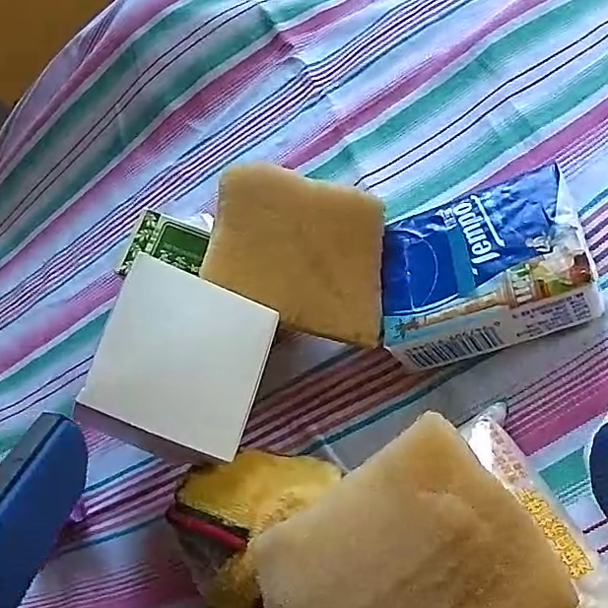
**Does the white box near x=180, y=358 have to move left or right to be centred horizontally in the picture?
Options: left | right**
right

**Is the yellow sponge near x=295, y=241 wider than a width of 3 in?
Options: No | Yes**
No

**Which side is the white box near x=180, y=358 on compared to the yellow sponge in the image, right or left?
Options: right | left**
left

**Tell me whether the yellow sponge needs to go down or up in the image to reach the white box near x=180, y=358.
Options: up | down**
down

